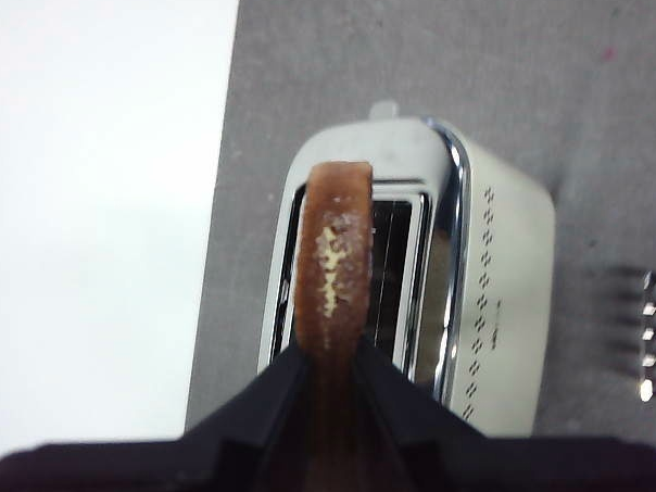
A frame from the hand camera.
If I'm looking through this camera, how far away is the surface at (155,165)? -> It's about 26 in away.
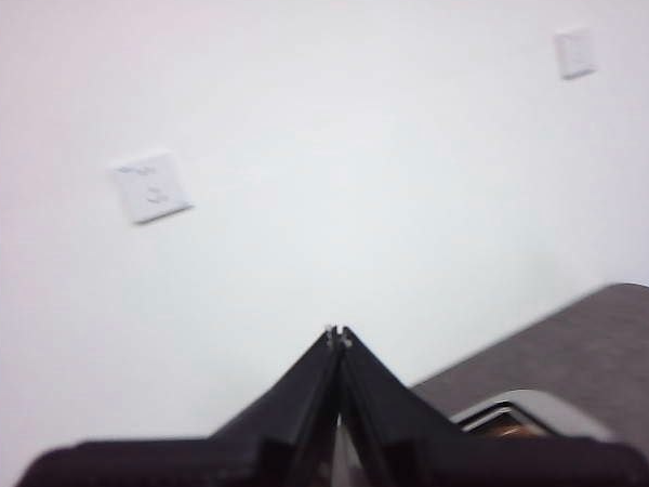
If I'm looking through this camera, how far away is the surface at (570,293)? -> It's about 42 in away.
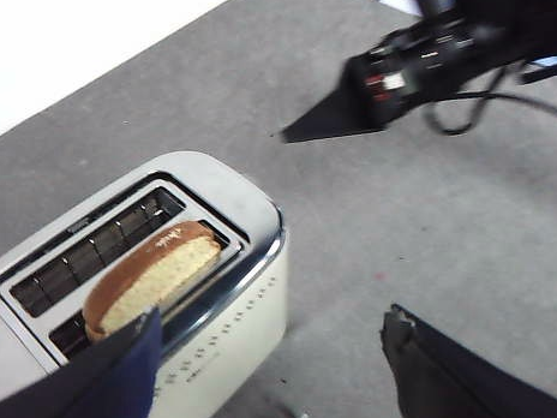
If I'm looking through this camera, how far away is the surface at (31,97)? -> It's about 30 in away.
